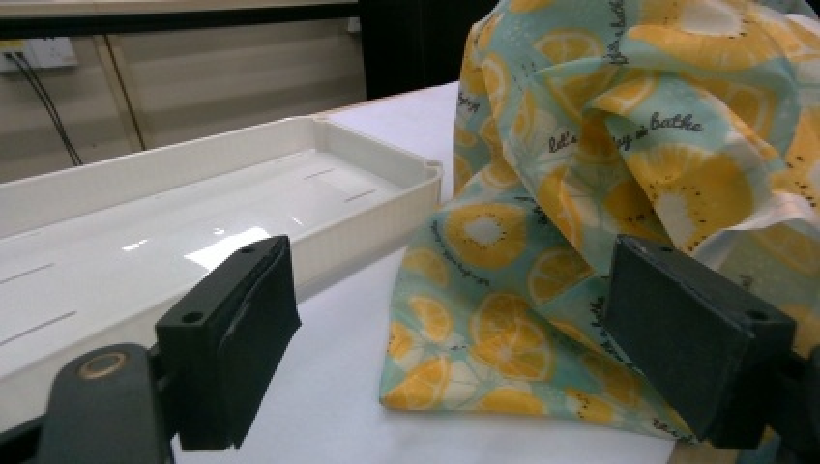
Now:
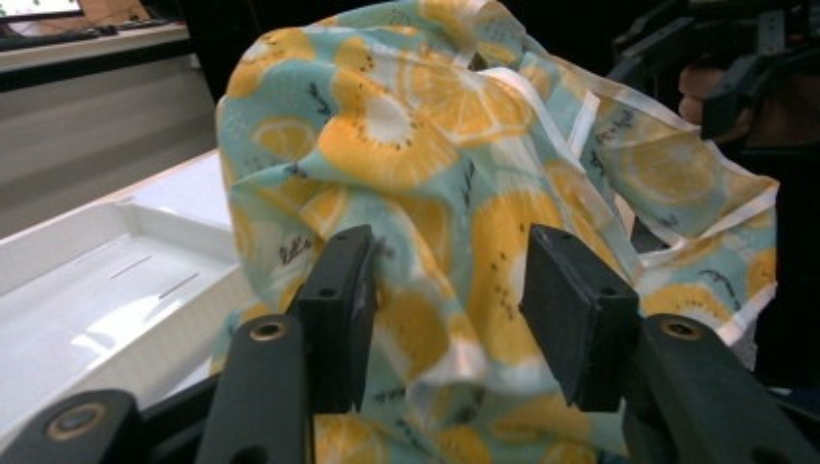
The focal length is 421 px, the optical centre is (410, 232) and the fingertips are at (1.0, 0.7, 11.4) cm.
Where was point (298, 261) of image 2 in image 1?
[564, 152]
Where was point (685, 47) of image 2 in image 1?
out of view
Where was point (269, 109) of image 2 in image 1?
[559, 21]
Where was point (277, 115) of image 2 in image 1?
[565, 26]
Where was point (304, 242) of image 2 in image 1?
[571, 137]
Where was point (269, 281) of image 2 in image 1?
[536, 163]
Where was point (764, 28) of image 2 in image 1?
out of view
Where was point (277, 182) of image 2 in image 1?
[589, 68]
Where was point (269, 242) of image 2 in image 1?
[544, 130]
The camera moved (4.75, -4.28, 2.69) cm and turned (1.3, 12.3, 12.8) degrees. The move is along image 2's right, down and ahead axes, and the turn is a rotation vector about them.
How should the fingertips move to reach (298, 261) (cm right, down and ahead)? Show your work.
Match in image 1: (564, 152)
Lens distortion: small
With the camera's turn undone = (564, 152) rotated by (-1.3, -12.3, -12.8) degrees = (449, 145)
Shift in x = 449 - 298 = 151 px
Pixels from centre = 449 - 410 = 39 px
Depth = (focal length · move right - pixels from centre · move ahead) / shift = (421 · 4.75 - 39 · 2.69) / 151 = (1999.75 - 104.91) / 151 = 1894.84 / 151 = 12.5 cm
Right of the camera = (x - centre x) · depth / focal length = (298 - 410) · 12.5 / 421 = -3.3 cm
Down from the camera = (y - centre y) · depth / focal length = (261 - 232) · 12.5 / 421 = 0.9 cm
From the fingertips = (right, down, depth) - fingertips = (-3.3, 0.9, 12.5) - (1.0, 0.7, 11.4) = (-4.3, 0.2, 1.1) cm
Between the fingers? maybe
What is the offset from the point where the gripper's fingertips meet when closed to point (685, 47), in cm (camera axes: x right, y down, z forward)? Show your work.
Match in image 1: out of view, so can't triangulate
Depth ≈ 25.3 cm
Right of the camera ≈ 16.7 cm
Down from the camera ≈ -11.2 cm
From the fingertips = (right, down, depth) - fingertips = (16.7, -11.2, 25.3) - (1.0, 0.7, 11.4) = (15.7, -11.9, 13.9) cm
Between the fingers? no
